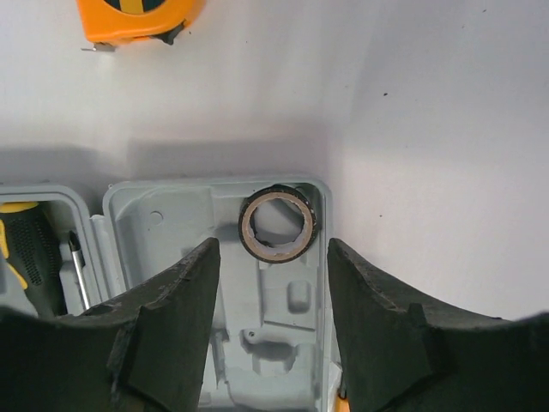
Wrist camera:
Which side of the screwdriver at <29, 244> would you tap to send it toward the middle of the picture, left or right?
Answer: Left.
Moving the screwdriver at <29, 244> the greatest distance sideways to touch a side border, which border, left or right, would it touch?
Answer: Right.
